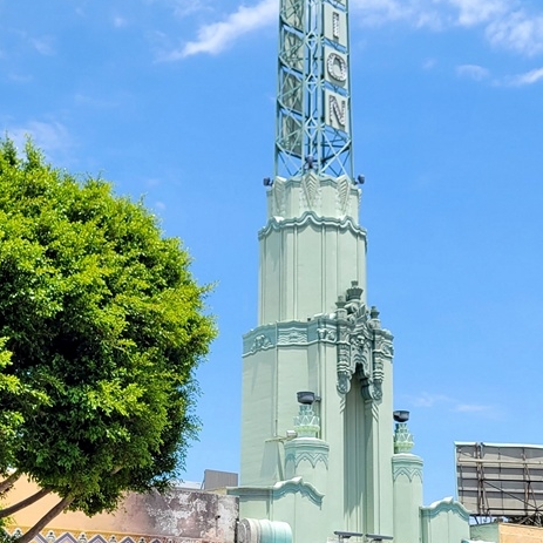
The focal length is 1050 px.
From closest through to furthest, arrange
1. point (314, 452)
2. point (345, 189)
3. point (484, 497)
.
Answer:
point (314, 452)
point (345, 189)
point (484, 497)

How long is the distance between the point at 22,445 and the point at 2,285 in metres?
2.42

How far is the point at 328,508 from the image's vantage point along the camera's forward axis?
34.4 metres

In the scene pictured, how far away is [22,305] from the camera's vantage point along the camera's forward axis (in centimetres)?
1601

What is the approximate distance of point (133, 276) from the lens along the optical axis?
1838 cm

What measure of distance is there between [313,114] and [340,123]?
3.76 ft

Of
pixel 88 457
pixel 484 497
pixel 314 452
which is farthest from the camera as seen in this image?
pixel 484 497

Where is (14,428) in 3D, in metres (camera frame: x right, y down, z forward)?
(-3.84, 2.36, 15.86)

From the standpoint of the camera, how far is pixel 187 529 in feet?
98.1

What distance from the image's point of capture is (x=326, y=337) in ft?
122

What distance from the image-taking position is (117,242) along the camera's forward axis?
1857 centimetres

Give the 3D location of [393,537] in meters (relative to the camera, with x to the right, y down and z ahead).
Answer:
(4.28, 9.35, 36.50)

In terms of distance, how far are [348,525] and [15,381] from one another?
23.1m

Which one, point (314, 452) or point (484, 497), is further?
point (484, 497)

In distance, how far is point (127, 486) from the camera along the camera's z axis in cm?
1927

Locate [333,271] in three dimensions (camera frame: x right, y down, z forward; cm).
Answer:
(230, 0, 3878)

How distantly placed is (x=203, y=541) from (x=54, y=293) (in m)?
15.6

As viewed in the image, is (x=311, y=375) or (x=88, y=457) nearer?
(x=88, y=457)

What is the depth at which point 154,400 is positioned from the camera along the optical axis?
57.9 ft

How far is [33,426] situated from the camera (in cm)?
1645

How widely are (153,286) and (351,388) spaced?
20.0 m

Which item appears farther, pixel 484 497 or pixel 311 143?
pixel 484 497

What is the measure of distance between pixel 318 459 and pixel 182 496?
5.99 metres
